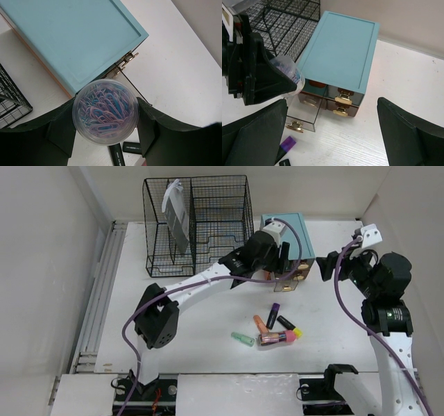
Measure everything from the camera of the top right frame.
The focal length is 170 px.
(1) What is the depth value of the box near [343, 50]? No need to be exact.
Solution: ~419 mm.
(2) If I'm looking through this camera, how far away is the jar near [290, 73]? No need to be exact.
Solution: ~291 mm.
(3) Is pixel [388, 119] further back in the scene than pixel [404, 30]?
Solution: No.
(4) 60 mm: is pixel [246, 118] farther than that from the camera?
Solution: Yes.
